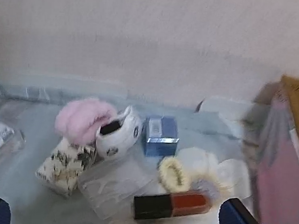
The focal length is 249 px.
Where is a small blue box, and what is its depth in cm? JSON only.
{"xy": [160, 134], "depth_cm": 27.1}
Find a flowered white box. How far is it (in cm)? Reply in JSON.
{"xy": [65, 170], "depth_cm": 26.8}
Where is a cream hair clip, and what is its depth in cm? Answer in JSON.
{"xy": [172, 173], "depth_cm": 27.6}
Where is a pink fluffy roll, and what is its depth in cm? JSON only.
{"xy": [83, 121], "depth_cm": 27.3}
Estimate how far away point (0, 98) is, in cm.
37.3
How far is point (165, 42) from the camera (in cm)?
26.1
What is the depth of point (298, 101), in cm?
25.0
